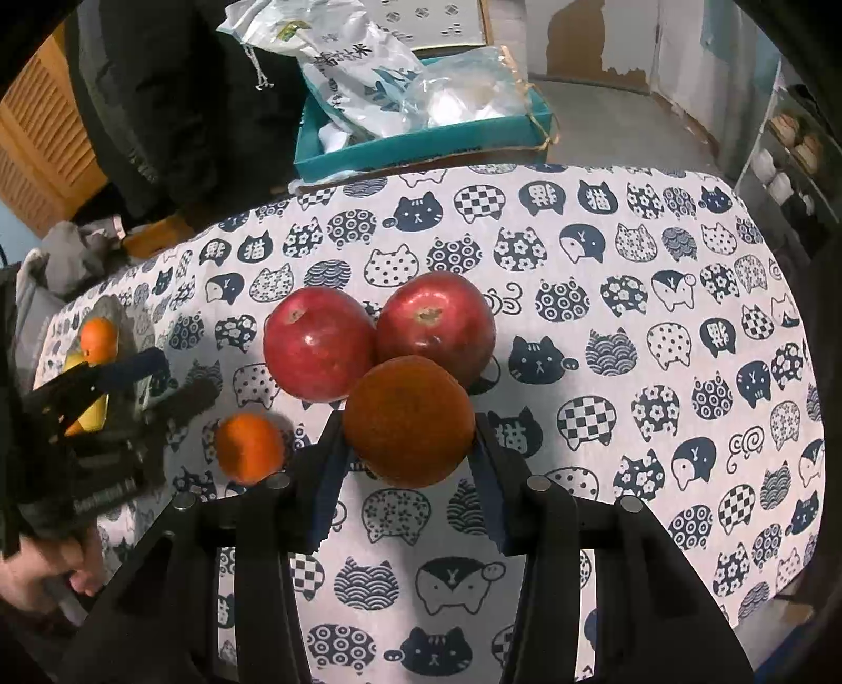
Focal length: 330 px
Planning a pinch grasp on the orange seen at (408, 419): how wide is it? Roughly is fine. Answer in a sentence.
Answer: The span of the orange seen at (408, 419) from edge to edge is 4 centimeters.
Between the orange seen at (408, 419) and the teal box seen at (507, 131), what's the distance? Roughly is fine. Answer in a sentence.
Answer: As the crow flies, the orange seen at (408, 419) to the teal box seen at (507, 131) is 40 centimeters.
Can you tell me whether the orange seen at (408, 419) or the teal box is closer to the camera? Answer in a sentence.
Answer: For the orange seen at (408, 419) versus the teal box, closer to the camera is the orange.
